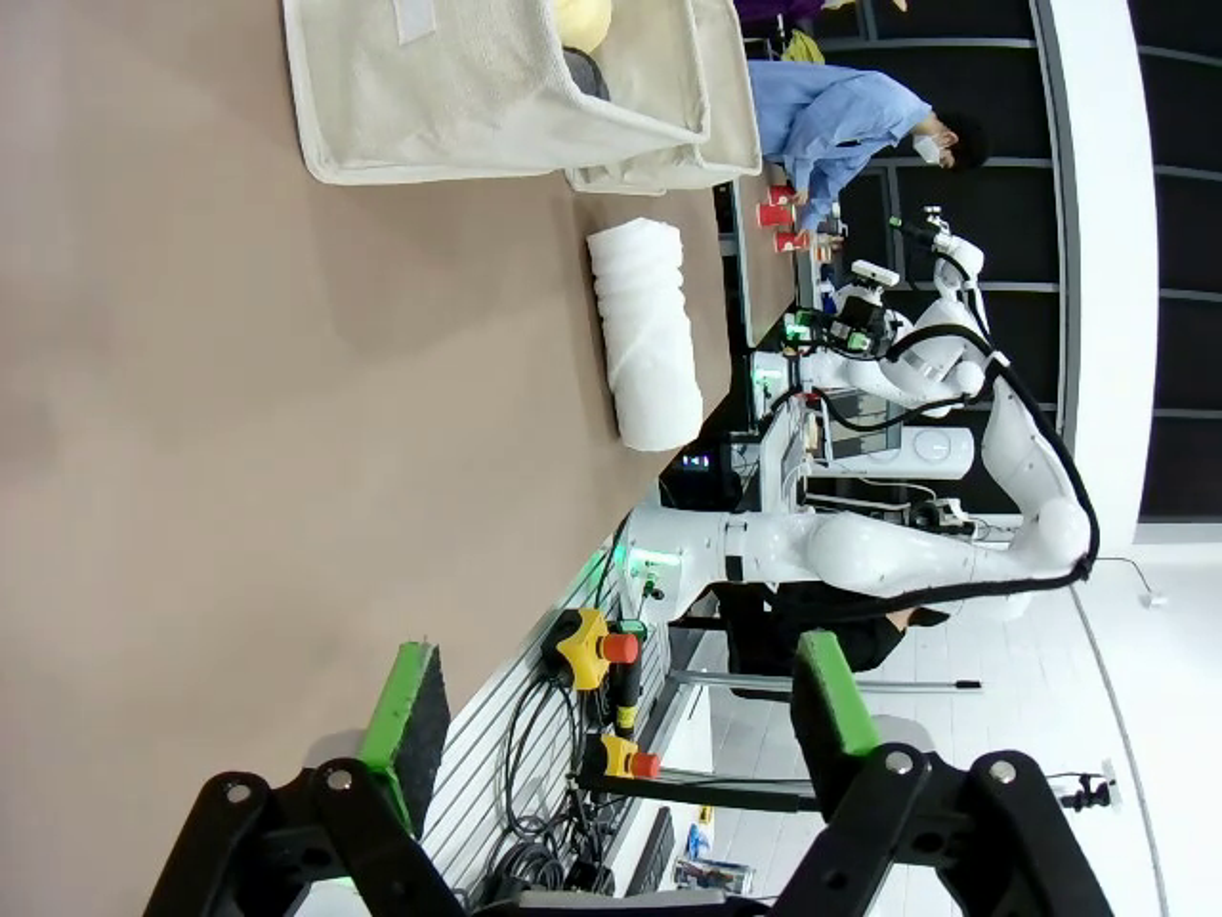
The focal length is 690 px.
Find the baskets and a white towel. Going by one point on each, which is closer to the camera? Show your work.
Baskets: pixel (487, 85), depth ≈ 25.1 cm
White towel: pixel (638, 333), depth ≈ 59.4 cm
Compare the depths: 25.1 < 59.4
Answer: baskets
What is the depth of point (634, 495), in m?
0.708
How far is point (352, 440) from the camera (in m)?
0.330
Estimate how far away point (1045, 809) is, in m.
0.082
